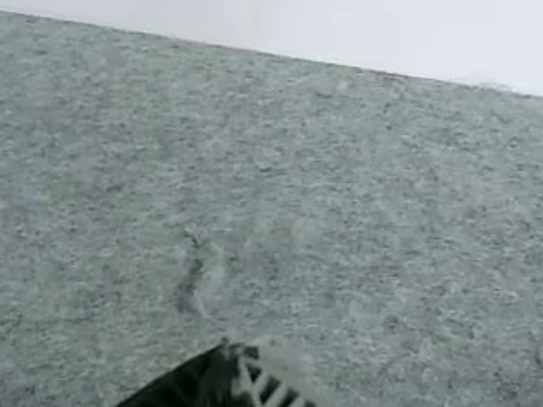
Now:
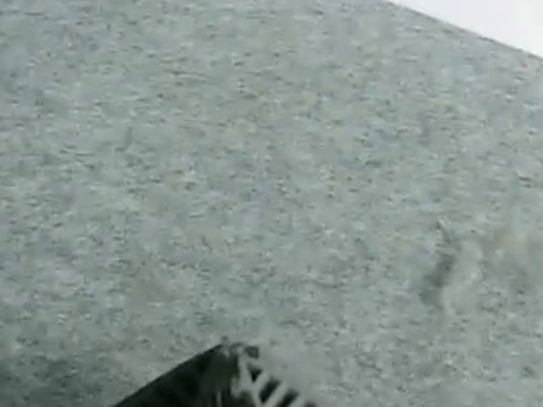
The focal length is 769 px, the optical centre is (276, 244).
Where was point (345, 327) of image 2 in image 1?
[101, 357]
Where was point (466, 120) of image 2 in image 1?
[203, 127]
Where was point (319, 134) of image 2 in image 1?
[55, 171]
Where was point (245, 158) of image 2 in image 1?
out of view
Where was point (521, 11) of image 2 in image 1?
[238, 14]
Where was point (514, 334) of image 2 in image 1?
[271, 319]
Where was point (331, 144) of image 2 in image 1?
[69, 178]
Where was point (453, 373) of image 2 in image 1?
hidden
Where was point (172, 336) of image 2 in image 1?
out of view
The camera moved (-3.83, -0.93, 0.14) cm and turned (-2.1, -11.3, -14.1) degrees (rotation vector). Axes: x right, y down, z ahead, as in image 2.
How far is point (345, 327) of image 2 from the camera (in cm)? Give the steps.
Same point in image 1: (101, 357)
Lens distortion: small
With the camera's turn undone = (101, 357) rotated by (2.1, 11.3, 14.1) degrees = (237, 300)
Shift in x = 237 − 345 = -108 px
Pixels from centre = 237 − 276 = -39 px
Depth = (focal length × move right − pixels from centre × move ahead) / shift = (769 × (-3.83) − (-39) × 0.14) / (-108) = (-2945.27 − (-5.46)) / (-108) = -2939.81 / (-108) = 27.2 cm
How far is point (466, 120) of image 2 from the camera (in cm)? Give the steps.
Same point in image 1: (203, 127)
Lens distortion: small
With the camera's turn undone = (203, 127) rotated by (2.1, 11.3, 14.1) degrees = (388, 102)
Shift in x = 388 − 466 = -78 px
Pixels from centre = 388 − 276 = 112 px
Depth = (focal length × move right − pixels from centre × move ahead) / shift = (769 × (-3.83) − 112 × 0.14) / (-78) = (-2945.27 − 15.68) / (-78) = -2960.95 / (-78) = 38.0 cm
